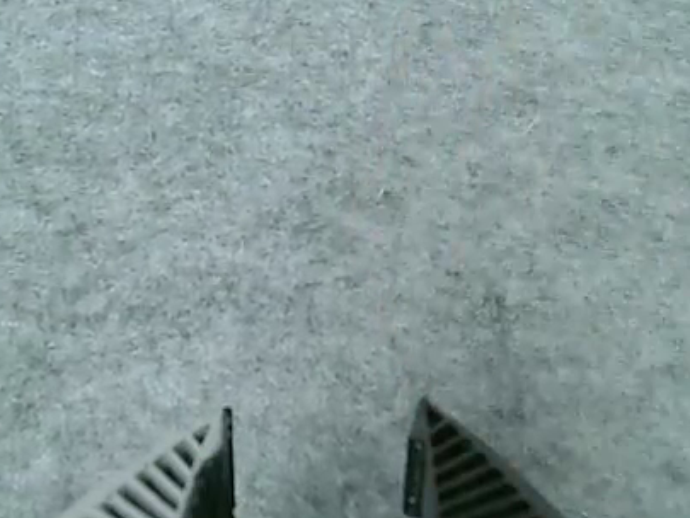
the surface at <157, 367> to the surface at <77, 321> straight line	0.02 m.
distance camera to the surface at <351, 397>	0.19 m.
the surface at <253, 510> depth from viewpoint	0.17 m.
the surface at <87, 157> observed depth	0.21 m.
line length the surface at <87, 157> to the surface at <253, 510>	0.10 m.
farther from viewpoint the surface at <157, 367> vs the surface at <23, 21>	The surface at <23, 21>.
